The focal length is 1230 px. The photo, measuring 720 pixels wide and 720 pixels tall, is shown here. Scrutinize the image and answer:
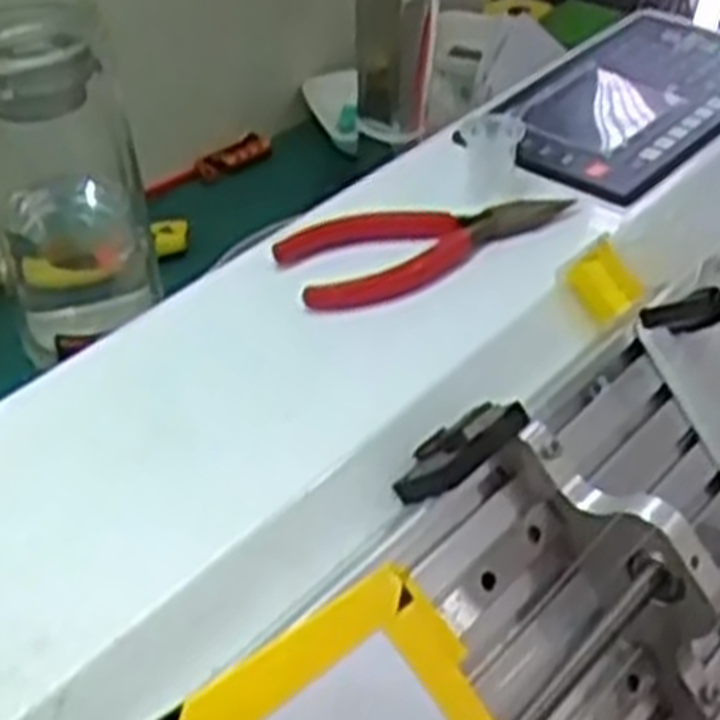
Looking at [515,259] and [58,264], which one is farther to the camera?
[58,264]

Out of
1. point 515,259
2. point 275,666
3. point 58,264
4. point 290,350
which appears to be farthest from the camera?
point 58,264

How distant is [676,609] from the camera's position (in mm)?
387

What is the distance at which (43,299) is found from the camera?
2.126 feet

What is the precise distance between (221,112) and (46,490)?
50.6cm

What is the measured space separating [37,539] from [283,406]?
95 mm

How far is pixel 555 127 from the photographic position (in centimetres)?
56.2

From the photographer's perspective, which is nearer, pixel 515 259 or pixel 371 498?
pixel 371 498

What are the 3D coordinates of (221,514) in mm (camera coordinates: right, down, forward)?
(-44, 49, 391)

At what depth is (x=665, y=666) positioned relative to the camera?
0.41 metres

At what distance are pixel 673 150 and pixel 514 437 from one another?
0.693ft

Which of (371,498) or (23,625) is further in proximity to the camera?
(371,498)

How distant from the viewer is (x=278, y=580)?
1.246 ft

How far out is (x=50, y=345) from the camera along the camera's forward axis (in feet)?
2.13

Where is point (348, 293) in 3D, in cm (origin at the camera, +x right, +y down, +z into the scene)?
(-0.4, -2.5, 46.4)

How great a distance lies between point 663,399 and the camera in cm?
46.5

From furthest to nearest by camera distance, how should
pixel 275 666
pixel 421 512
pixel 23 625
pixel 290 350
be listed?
1. pixel 290 350
2. pixel 421 512
3. pixel 23 625
4. pixel 275 666

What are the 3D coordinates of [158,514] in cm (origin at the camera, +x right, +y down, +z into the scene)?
(-6.3, 4.9, 39.0)

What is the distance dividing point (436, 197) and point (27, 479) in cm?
22.2

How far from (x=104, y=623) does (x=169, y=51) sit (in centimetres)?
53.2

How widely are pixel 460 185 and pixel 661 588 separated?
20.8 centimetres

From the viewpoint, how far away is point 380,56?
2.075 feet

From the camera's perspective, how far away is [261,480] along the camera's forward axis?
40.2cm
